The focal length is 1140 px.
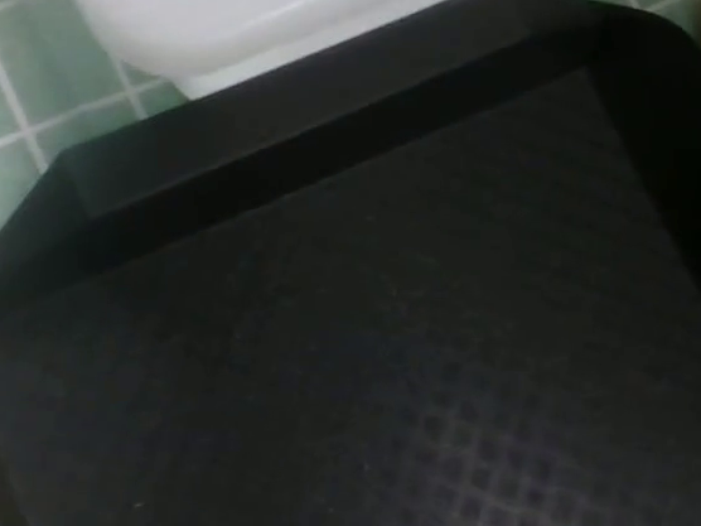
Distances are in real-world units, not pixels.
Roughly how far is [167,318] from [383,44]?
0.121 m

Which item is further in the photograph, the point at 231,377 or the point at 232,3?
the point at 231,377

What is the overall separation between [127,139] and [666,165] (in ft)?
0.658

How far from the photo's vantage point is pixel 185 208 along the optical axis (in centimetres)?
39.1

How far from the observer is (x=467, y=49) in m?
0.403

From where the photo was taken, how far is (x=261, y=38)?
280 mm

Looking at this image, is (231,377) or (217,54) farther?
(231,377)

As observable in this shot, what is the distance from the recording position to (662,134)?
433 mm

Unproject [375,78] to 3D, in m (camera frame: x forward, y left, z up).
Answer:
(0.396, -0.009, 0.064)

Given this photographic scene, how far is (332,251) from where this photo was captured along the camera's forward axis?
0.408m

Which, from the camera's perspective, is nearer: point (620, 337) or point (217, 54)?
point (217, 54)

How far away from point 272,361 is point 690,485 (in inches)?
6.09

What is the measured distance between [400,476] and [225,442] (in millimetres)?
61

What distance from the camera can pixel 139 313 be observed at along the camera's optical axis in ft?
1.295

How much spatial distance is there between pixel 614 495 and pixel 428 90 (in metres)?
0.157

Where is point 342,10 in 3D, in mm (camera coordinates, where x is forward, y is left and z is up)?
(287, 2, 64)

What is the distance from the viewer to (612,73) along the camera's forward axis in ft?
1.433

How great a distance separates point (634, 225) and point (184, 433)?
7.12 inches

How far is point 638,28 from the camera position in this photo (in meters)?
0.433

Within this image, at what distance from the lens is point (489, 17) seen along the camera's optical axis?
40.7 cm

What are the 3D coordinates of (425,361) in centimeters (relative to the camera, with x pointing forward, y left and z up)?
(40.4, -2.7, -3.5)
